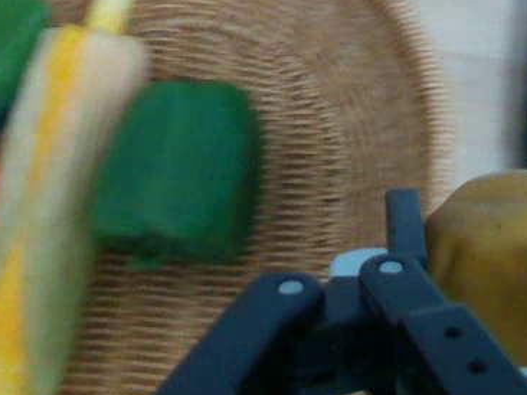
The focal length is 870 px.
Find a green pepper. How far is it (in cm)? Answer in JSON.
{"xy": [177, 191], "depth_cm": 36.9}
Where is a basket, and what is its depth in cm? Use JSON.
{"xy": [257, 0], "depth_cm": 43.8}
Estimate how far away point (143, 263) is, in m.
0.383
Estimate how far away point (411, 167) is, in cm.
39.3
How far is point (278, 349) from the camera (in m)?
0.127
